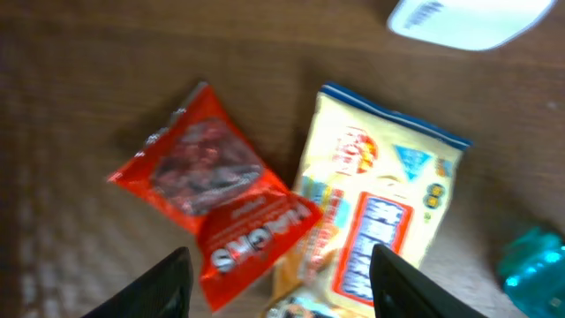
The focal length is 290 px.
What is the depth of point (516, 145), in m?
0.251
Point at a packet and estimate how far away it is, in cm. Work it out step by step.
Position in the image: (197, 172)
Opposite edges: (153, 134), (272, 266)
Apparent size = sqrt((272 - 153)**2 + (266 - 134)**2) = 178 px
Actual size ~ 14.5 cm
Distance = focal length * actual size / apparent size = 290 * 14.5 / 178 = 23.6 cm
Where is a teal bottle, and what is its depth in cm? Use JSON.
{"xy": [532, 264], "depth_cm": 25.1}
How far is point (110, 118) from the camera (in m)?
0.262
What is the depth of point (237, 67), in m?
0.253
